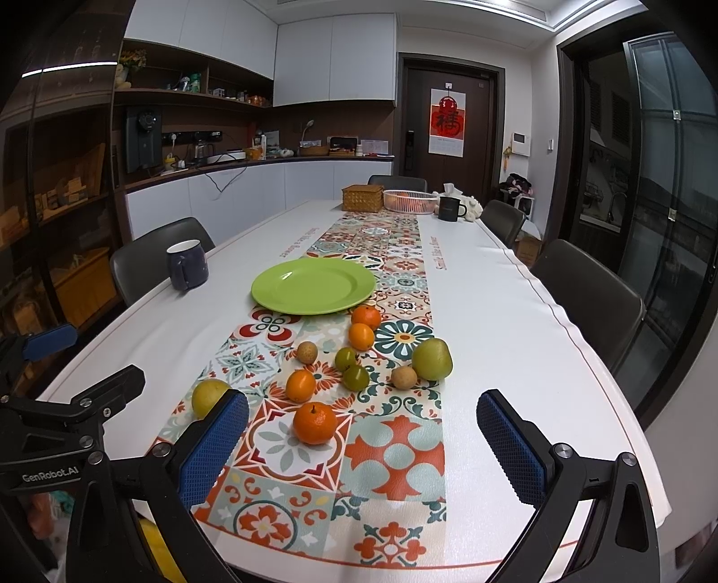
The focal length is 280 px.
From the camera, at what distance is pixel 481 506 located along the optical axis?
175 mm

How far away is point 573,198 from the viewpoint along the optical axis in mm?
1477

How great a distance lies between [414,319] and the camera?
1.396 feet

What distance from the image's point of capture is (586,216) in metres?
1.550

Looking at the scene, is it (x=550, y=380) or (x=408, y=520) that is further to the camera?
(x=550, y=380)

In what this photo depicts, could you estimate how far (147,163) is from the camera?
101.6cm

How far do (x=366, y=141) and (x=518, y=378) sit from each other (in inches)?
92.85

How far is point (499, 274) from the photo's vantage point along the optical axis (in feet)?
1.966

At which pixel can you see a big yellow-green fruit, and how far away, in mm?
(207, 396), 220 mm

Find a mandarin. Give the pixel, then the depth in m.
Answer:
(315, 423), 0.222 m

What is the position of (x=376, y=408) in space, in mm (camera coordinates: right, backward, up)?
(14, -276, -104)

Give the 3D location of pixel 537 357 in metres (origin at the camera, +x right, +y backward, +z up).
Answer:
(0.257, -0.345, -0.072)

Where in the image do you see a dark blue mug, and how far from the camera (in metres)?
(187,265), 0.468 metres

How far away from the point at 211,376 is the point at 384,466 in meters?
0.230

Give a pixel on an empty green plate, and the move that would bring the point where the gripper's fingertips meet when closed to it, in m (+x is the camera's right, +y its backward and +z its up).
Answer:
[313, 286], offset (-0.092, -0.370, 0.078)

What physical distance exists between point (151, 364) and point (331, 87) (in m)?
2.273

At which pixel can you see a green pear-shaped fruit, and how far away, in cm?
[432,359], 28.7 cm

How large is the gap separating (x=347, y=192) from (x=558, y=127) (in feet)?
5.727

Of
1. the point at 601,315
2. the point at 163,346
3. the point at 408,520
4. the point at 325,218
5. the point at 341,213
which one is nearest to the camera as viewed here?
the point at 408,520

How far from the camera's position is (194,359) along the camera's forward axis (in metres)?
0.321

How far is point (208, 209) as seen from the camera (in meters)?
1.247

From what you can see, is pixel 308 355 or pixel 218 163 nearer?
pixel 308 355
